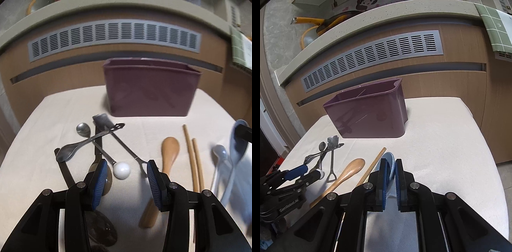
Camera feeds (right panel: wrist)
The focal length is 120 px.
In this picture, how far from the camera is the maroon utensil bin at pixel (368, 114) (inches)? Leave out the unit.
9
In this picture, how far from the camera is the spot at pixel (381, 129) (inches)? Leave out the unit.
10
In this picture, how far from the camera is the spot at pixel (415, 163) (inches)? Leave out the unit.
7
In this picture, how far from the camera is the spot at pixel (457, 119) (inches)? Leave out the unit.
10
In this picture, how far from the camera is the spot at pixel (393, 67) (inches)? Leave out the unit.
13
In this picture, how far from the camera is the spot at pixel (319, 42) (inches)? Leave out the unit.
12
